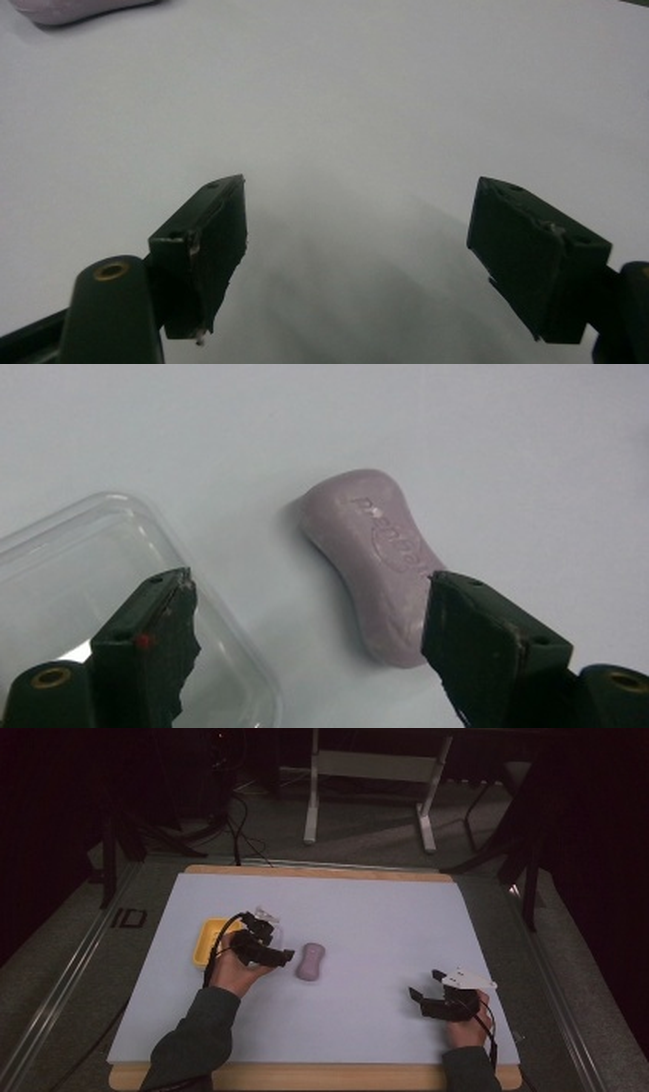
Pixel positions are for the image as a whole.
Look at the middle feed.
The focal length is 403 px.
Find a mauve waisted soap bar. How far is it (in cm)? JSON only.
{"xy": [378, 562], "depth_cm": 16.5}
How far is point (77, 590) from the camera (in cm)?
17.8
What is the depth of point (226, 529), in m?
0.20
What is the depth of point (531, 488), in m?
0.23
